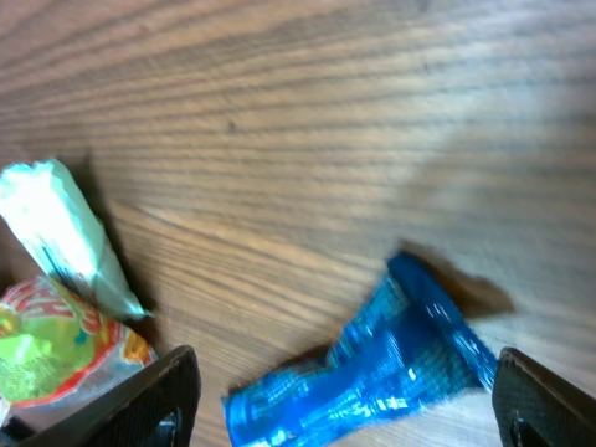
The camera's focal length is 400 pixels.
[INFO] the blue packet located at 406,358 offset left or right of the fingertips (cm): right 2.4
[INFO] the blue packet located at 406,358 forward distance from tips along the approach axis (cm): 5.0
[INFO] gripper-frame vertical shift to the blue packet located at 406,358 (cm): down 4.3
